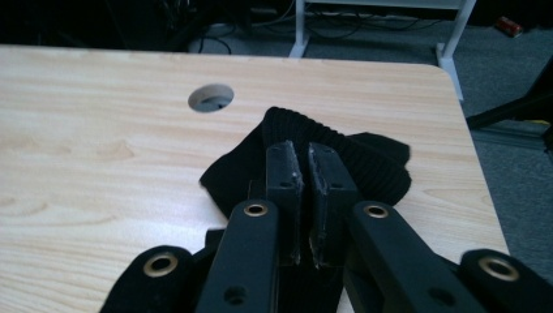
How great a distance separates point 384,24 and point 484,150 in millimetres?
1006

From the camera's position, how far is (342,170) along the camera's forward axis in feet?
0.283

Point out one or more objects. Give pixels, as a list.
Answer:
- cloth (373, 170)

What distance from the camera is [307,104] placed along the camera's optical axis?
0.286m

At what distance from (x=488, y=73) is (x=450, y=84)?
1376 millimetres

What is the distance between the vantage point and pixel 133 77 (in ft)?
1.129

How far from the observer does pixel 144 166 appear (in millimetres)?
249

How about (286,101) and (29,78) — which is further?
(29,78)

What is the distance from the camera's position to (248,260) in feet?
0.182

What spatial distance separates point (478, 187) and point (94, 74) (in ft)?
1.397

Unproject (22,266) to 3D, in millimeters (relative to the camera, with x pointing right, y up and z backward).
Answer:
(-176, -77, -197)

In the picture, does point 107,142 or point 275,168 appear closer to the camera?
point 275,168

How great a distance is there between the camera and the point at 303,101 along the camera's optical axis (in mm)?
291

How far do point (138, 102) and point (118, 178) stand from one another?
105mm

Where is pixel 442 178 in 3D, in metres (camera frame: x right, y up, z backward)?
(0.129, -0.017, -0.218)

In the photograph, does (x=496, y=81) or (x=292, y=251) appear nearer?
(x=292, y=251)

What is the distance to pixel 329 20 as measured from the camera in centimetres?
176.0

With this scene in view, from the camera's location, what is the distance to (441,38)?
1.530m
